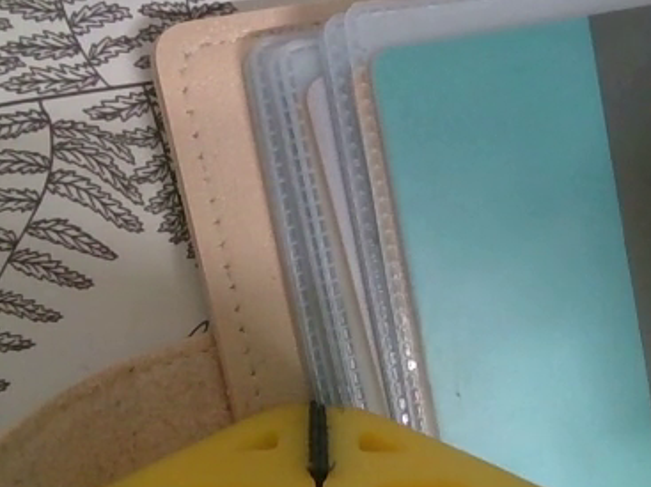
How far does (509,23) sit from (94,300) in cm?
6.7

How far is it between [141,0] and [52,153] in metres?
0.023

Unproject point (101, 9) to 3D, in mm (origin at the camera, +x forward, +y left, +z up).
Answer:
(87, 29, 31)

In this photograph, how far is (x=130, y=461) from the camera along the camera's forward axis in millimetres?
93

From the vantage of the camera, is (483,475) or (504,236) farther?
(504,236)

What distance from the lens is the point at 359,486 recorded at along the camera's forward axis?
72 millimetres

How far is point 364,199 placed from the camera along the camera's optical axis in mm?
93

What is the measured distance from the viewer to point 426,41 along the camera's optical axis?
9.1cm

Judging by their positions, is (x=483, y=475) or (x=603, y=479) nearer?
(x=483, y=475)

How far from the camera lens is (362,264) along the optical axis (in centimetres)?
9.4

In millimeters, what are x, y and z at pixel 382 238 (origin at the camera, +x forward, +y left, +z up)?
(94, -8, 1)

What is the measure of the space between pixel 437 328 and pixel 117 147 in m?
0.049

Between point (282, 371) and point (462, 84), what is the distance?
1.80 inches

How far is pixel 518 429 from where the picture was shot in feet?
0.325

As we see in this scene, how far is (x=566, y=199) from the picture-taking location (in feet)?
0.322

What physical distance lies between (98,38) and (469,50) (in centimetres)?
4.9

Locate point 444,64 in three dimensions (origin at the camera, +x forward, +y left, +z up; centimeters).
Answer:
(9.2, -1.6, 2.4)

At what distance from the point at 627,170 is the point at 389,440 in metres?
0.053

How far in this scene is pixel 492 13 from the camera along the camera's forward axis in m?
0.093

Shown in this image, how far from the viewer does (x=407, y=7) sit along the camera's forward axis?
3.59 inches
